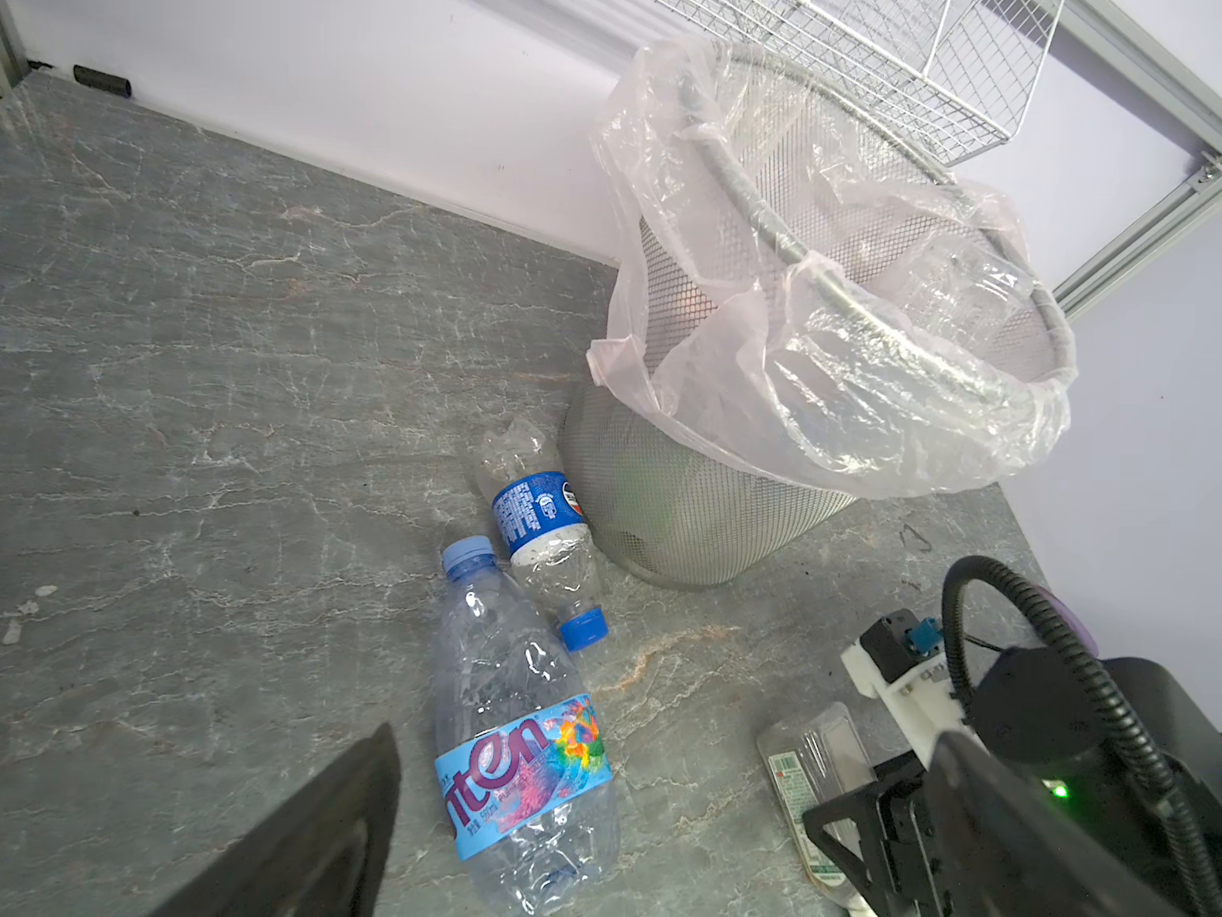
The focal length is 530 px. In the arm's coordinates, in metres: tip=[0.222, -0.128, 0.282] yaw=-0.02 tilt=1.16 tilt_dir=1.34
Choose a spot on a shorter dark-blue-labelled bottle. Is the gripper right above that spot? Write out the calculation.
Shorter dark-blue-labelled bottle: at (541, 534)
Spot straight below the gripper: (424, 860)
Error right in the picture ≈ 0.028 m
Error up in the picture ≈ 0.167 m
Picture right, in the arm's axes = (cos(yaw), sin(yaw)) = (cos(-0.02), sin(-0.02)) = (1.000, -0.020)
Picture up, in the arm's axes = (-sin(yaw), cos(yaw)) = (0.020, 1.000)
Move = error right × picture right + error up × picture up = 0.028 × (1.000, -0.020) + 0.167 × (0.020, 1.000) = (0.031, 0.166) m
New position = tip + move = (0.222, -0.128) + (0.031, 0.166) = (0.253, 0.038) m
Distance to move = √(0.031² + 0.166²) = 0.169 m
Lined up (within 0.02 m)? 0.169 ≥ 0.02, so no
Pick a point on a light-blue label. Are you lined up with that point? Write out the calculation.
Light-blue label: at (518, 755)
Spot straight below the gripper: (424, 860)
Error right in the picture ≈ 0.032 m
Error up in the picture ≈ 0.044 m
Picture right, in the arm's axes = (cos(yaw), sin(yaw)) = (cos(-0.02), sin(-0.02)) = (1.000, -0.020)
Picture up, in the arm's axes = (-sin(yaw), cos(yaw)) = (0.020, 1.000)
Move = error right × picture right + error up × picture up = 0.032 × (1.000, -0.020) + 0.044 × (0.020, 1.000) = (0.033, 0.043) m
New position = tip + move = (0.222, -0.128) + (0.033, 0.043) = (0.255, -0.085) m
Distance to move = √(0.033² + 0.043²) = 0.054 m
Lined up (within 0.02 m)? 0.054 ≥ 0.02, so no
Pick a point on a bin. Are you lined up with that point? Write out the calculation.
Bin: at (669, 492)
Spot straight below the gripper: (424, 860)
Error right in the picture ≈ 0.093 m
Error up in the picture ≈ 0.182 m
Picture right, in the arm's axes = (cos(yaw), sin(yaw)) = (cos(-0.02), sin(-0.02)) = (1.000, -0.020)
Picture up, in the arm's axes = (-sin(yaw), cos(yaw)) = (0.020, 1.000)
Move = error right × picture right + error up × picture up = 0.093 × (1.000, -0.020) + 0.182 × (0.020, 1.000) = (0.097, 0.180) m
New position = tip + move = (0.222, -0.128) + (0.097, 0.180) = (0.319, 0.052) m
Distance to move = √(0.097² + 0.180²) = 0.204 m
Lined up (within 0.02 m)? 0.204 ≥ 0.02, so no
